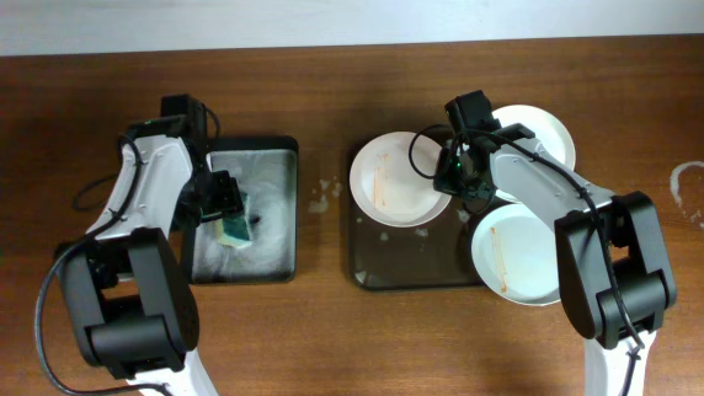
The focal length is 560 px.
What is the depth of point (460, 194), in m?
0.89
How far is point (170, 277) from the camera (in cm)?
50.4
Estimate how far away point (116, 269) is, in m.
0.53
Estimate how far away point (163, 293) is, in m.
0.50
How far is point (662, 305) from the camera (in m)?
0.54
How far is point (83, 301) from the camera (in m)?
0.49
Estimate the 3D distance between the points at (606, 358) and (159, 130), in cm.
55.0
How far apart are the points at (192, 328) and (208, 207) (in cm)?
31.1
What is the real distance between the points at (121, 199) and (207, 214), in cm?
27.1
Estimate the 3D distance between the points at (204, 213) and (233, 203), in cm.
4.2
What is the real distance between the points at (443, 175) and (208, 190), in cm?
35.0
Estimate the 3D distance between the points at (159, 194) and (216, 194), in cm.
25.3
